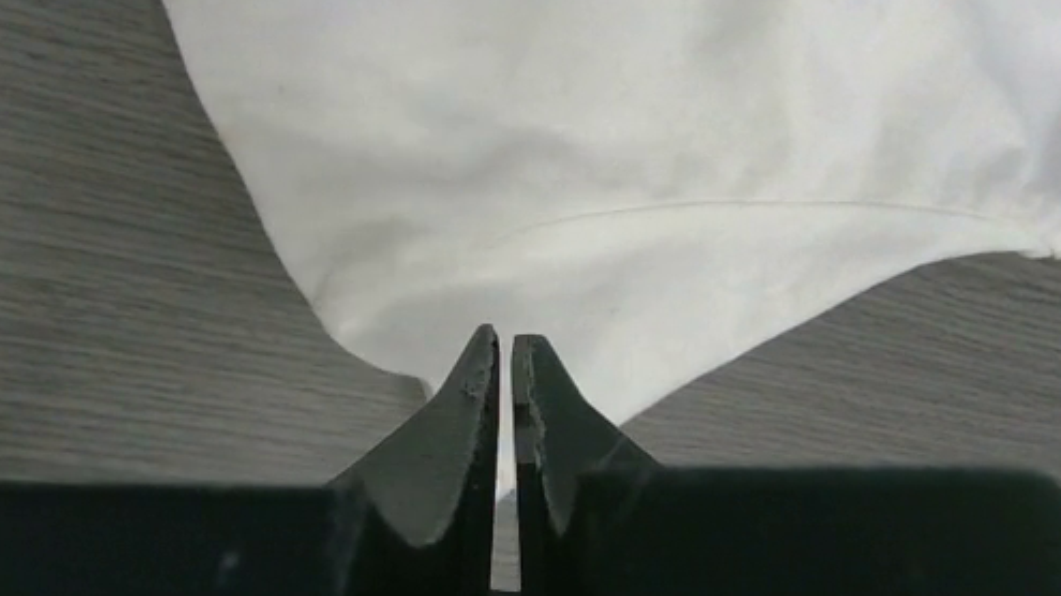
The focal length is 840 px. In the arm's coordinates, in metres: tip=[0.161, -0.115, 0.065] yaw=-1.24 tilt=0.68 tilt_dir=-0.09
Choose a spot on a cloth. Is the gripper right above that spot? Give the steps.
Cloth: at (620, 46)
Where the gripper would land: (436, 270)
Error right in the picture ≈ 0.044 m
Error up in the picture ≈ 0.051 m
Picture right, in the arm's axes = (cos(yaw), sin(yaw)) = (cos(-1.24), sin(-1.24)) = (0.325, -0.946)
Picture up, in the arm's axes = (-sin(yaw), cos(yaw)) = (0.946, 0.325)
Move = error right × picture right + error up × picture up = 0.044 × (0.325, -0.946) + 0.051 × (0.946, 0.325) = (0.063, -0.025) m
New position = tip + move = (0.161, -0.115) + (0.063, -0.025) = (0.224, -0.140) m
Length of the move = √(0.063² + (-0.025)²) = 0.068 m
Lined up (within 0.02 m)? 0.068 ≥ 0.02, so no
